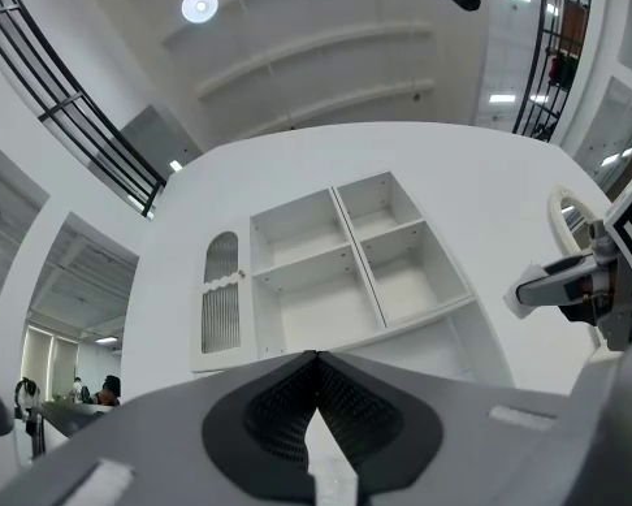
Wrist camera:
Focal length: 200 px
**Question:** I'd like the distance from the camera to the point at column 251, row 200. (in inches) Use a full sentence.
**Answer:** From the lens, the point at column 251, row 200 is about 51.1 in away.

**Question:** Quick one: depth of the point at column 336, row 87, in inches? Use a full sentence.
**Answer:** From the lens, the point at column 336, row 87 is about 139.5 in away.

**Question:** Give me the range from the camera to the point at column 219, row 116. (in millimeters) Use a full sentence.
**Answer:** From where the picture was taken, the point at column 219, row 116 is about 3500 mm away.

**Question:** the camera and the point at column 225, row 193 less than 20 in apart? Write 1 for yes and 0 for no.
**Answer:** 0

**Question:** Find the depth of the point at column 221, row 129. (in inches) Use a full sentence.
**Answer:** From the lens, the point at column 221, row 129 is about 147.4 in away.

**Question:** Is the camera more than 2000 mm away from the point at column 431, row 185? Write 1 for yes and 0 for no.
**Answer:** 0

